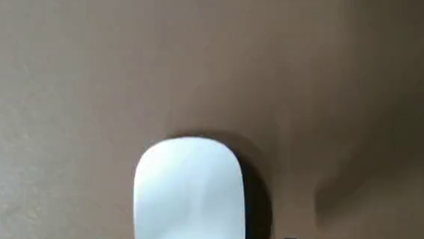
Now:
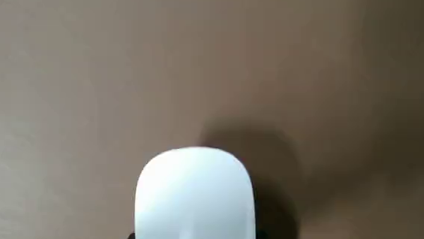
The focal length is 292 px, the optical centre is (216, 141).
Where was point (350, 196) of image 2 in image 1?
[308, 122]
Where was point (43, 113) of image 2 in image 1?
out of view
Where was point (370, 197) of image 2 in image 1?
[330, 122]
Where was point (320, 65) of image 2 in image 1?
out of view
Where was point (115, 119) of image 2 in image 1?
[34, 55]
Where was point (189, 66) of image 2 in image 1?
out of view
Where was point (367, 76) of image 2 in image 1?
out of view
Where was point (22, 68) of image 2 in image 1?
out of view
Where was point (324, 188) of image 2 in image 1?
[277, 115]
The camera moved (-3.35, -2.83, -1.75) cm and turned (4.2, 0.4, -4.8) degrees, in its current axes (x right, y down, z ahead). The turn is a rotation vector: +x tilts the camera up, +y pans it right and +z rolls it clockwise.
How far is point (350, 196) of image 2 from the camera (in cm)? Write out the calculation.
Same point in image 1: (308, 122)
Lens distortion: small
Corrected for the turn = (308, 122) rotated by (-4.2, -0.4, 4.8) degrees = (306, 151)
Shift in y = 151 - 196 = -45 px
Pixels from centre = 151 - 141 = 10 px
Depth = (focal length * move down - pixels from centre * move ahead) / shift = (292 * (-2.83) - 10 * (-1.75)) / (-45) = (-826.36 - (-17.5)) / (-45) = -808.86 / (-45) = 18.0 cm
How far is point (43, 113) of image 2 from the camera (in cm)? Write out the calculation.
Same point in image 1: out of view, so can't triangulate
Estimated depth ≈ 16.9 cm
